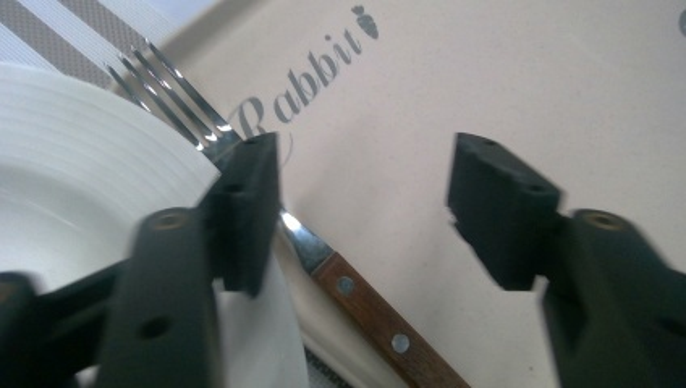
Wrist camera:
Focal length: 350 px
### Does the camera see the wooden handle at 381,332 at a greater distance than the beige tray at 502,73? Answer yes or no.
No.

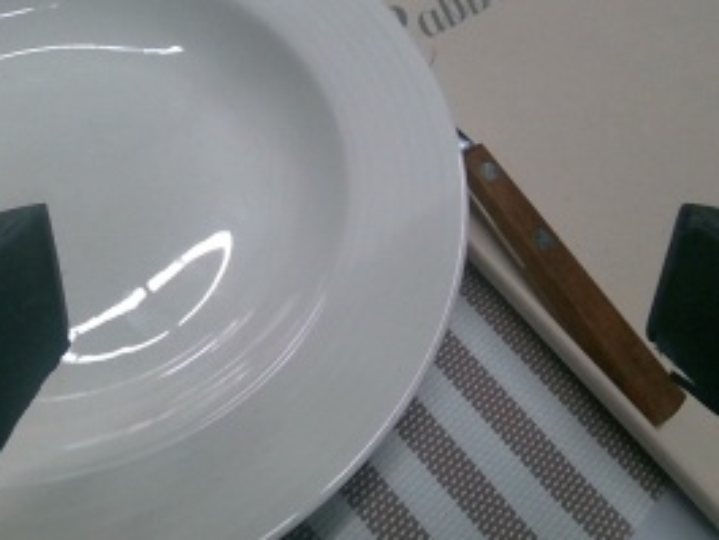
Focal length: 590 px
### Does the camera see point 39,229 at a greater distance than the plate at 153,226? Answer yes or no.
No.

